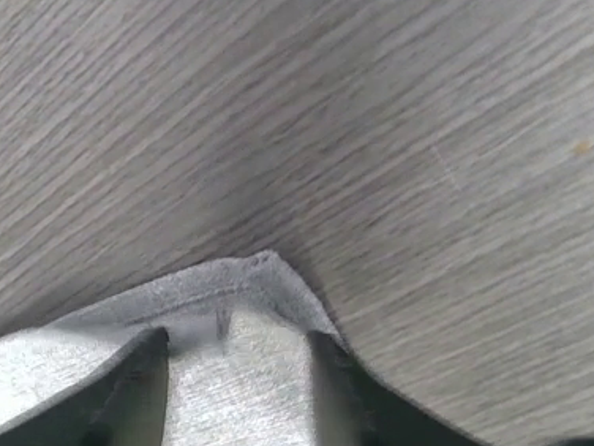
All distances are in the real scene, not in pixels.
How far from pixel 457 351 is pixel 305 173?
0.201 ft

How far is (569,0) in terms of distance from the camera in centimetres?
13.8

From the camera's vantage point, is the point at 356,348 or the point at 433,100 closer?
the point at 433,100

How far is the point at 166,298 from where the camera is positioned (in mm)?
180

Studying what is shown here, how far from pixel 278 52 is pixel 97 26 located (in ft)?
0.164

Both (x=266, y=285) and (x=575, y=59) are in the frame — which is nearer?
(x=575, y=59)

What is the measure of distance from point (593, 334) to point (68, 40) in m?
0.155

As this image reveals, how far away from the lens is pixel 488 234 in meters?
0.154

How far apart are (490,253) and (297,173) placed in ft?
0.170

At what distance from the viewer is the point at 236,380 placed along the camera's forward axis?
7.15 inches

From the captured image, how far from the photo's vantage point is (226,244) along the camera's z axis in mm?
171

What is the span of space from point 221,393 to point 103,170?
0.245ft

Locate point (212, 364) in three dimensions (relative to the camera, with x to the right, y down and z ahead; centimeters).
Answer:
(-2.5, 4.2, 18.2)

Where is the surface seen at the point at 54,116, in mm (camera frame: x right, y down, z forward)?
(-69, -30, 173)

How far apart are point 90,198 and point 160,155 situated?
0.027m

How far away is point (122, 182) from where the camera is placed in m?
0.173

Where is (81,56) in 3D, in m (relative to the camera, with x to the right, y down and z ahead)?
(-0.058, -0.045, 0.167)

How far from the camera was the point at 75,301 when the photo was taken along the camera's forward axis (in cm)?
18.8

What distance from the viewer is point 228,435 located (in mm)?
187

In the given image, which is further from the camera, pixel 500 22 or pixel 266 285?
pixel 266 285

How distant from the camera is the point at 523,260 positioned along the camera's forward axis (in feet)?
0.505
